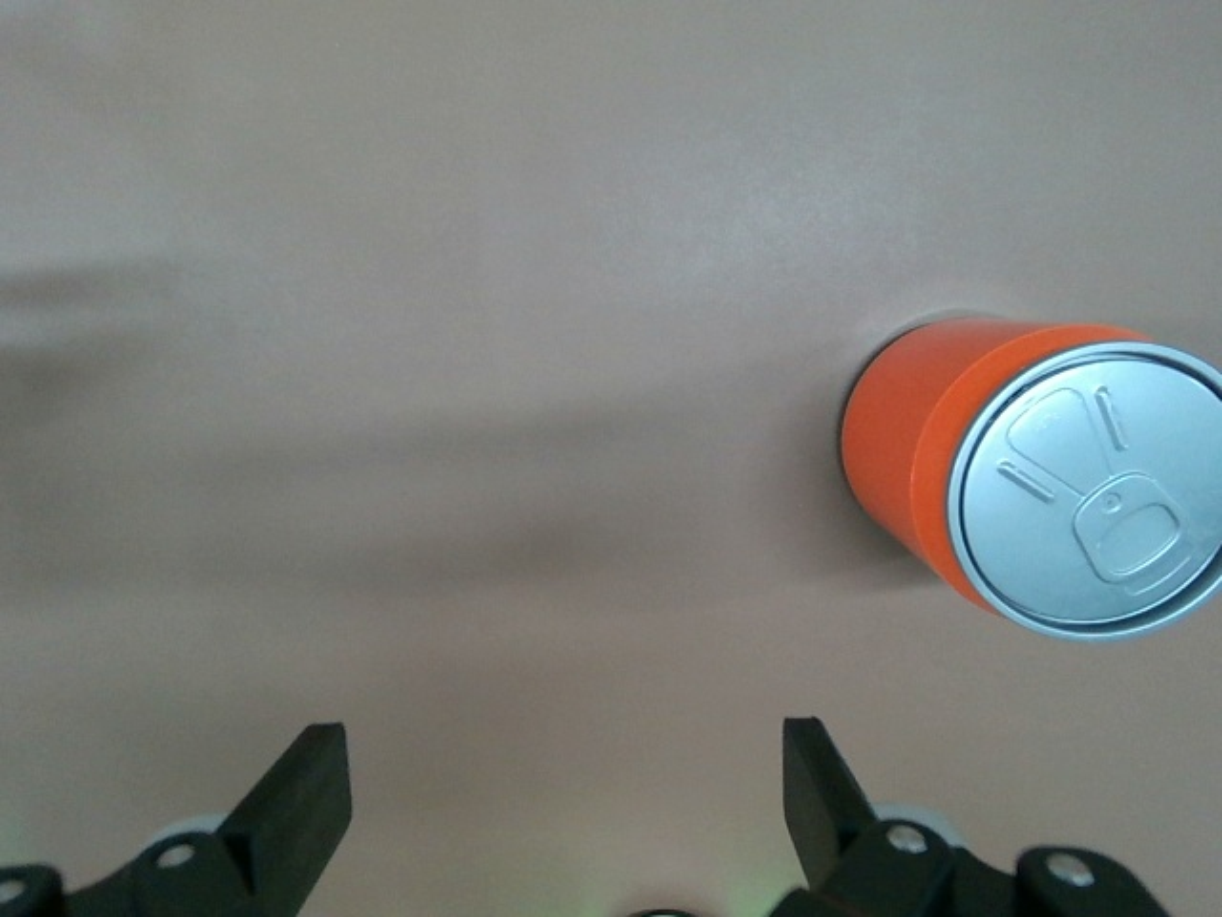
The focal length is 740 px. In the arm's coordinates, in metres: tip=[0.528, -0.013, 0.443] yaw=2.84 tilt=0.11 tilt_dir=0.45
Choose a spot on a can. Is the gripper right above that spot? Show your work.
Can: pixel (1041, 459)
Spot straight below the gripper: (640, 429)
Error right in the image ≈ 0.221 m
Error up in the image ≈ 0.013 m, after correcting for the viewing angle (in raw pixels, the point is below the landing spot)
Image right, in the arm's axes = (cos(yaw), sin(yaw)) = (cos(2.84), sin(2.84)) = (-0.955, 0.297)
Image up, in the arm's axes = (-sin(yaw), cos(yaw)) = (-0.297, -0.955)
Move = error right × image right + error up × image up = 0.221 × (-0.955, 0.297) + 0.013 × (-0.297, -0.955) = (-0.215, 0.053) m
Target = tip + move = (0.528, -0.013) + (-0.215, 0.053) = (0.313, 0.040) m
Distance to move = √((-0.215)² + 0.053²) = 0.221 m
Lined up (within 0.02 m)? 0.221 ≥ 0.02, so no
